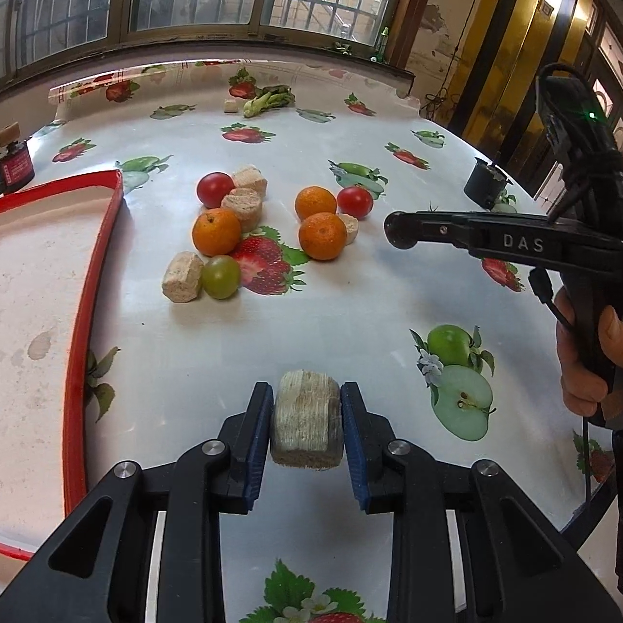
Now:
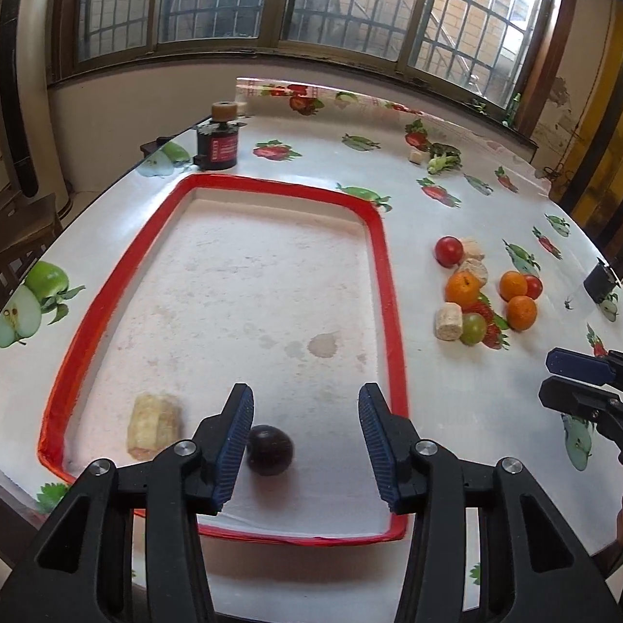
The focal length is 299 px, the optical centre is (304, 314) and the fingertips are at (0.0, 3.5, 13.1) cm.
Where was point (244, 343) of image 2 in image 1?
out of view
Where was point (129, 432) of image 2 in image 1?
out of view
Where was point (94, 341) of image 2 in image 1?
out of view
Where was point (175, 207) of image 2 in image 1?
out of view
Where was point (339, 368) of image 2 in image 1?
[48, 367]
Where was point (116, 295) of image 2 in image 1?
out of view
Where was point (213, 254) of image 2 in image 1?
out of view
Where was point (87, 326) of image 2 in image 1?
out of view
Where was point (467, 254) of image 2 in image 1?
[238, 186]
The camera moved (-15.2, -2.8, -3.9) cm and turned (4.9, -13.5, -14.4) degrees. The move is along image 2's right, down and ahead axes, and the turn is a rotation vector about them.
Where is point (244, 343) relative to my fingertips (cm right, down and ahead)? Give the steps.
Match in image 1: out of view, so can't triangulate
Depth ~ 20.1 cm
Right of the camera = (x - centre x) * depth / focal length = (244 - 304) * 20.1 / 299 = -4.0 cm
Down from the camera = (y - centre y) * depth / focal length = (343 - 314) * 20.1 / 299 = 1.9 cm
From the fingertips = (right, down, depth) - fingertips = (-4.0, 1.9, 20.1) - (0.0, 3.5, 13.1) = (-4.0, -1.6, 7.0) cm
If I closed now, would that point be between the fingertips? no
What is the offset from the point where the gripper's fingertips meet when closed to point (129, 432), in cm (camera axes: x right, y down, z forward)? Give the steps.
Match in image 1: out of view, so can't triangulate
Depth ~ 12.8 cm
Right of the camera ~ -9.2 cm
Down from the camera ~ 6.2 cm
From the fingertips = (right, down, depth) - fingertips = (-9.2, 6.2, 12.8) - (0.0, 3.5, 13.1) = (-9.2, 2.7, -0.3) cm
If I closed now, would that point be between the fingertips? no
